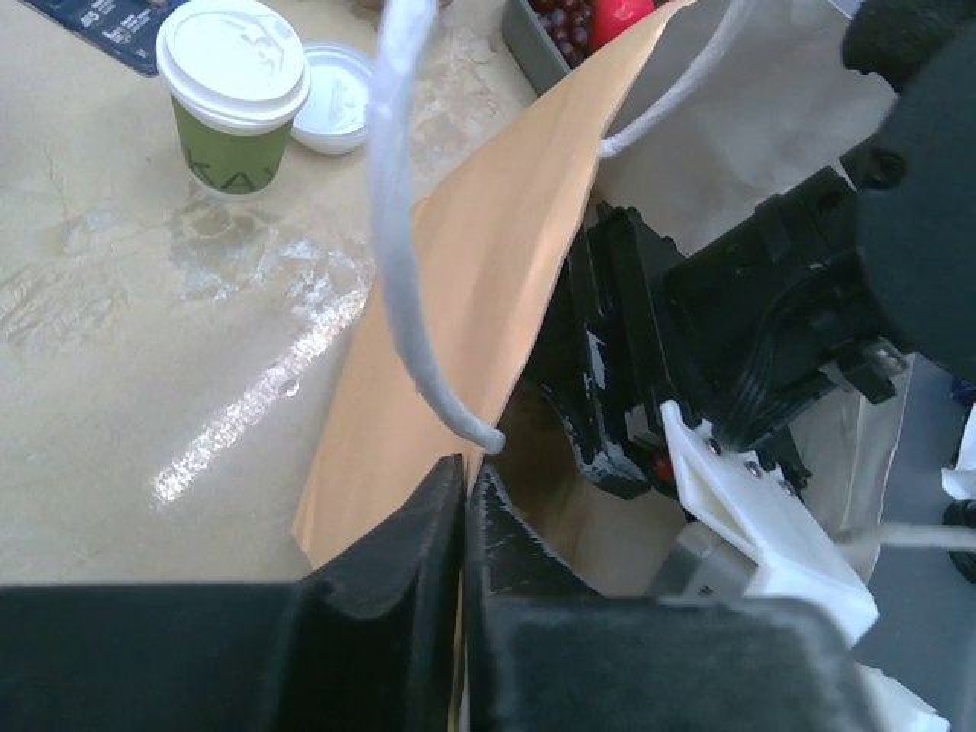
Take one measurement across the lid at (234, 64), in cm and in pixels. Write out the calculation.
Physical span ≈ 8.3 cm
Edge pixels: (159, 64), (307, 64)
Apparent span = 307 − 159 = 148 px
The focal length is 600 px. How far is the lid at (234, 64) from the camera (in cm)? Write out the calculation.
Distance = focal length × physical span ÷ apparent span = 600 × 8.3 ÷ 148 = 33.6 cm
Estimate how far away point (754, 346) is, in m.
0.163
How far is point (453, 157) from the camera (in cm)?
55.2
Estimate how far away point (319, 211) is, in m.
0.478
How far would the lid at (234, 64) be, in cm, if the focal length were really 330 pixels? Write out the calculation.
Distance = focal length × physical span ÷ apparent span = 330 × 8.3 ÷ 148 = 18.5 cm
